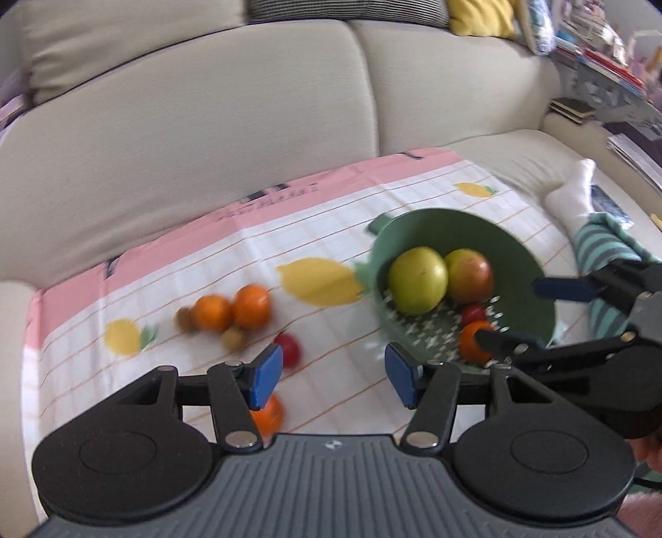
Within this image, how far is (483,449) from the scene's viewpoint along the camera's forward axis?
54 mm

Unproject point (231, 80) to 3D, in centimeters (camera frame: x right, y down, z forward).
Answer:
(-16.7, -32.3, 41.5)

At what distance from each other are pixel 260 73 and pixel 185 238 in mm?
303

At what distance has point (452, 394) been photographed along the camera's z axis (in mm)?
78

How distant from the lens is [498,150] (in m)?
0.632

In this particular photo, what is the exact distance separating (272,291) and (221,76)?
1.204ft

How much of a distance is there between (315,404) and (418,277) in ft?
0.520

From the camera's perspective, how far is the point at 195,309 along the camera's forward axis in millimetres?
298

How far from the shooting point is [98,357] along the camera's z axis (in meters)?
0.292

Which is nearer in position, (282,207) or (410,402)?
(410,402)

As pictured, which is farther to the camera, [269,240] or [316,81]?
[316,81]

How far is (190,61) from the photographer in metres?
0.374

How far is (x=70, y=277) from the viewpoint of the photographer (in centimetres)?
40.8

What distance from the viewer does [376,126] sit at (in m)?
0.582

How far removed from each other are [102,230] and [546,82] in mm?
1390

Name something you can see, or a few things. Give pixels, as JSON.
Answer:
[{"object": "red fruit", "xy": [290, 350]}, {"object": "single orange", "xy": [269, 414]}]

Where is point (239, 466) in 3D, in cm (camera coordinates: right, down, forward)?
(-1.9, 3.8, 5.1)

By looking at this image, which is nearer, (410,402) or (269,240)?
(410,402)
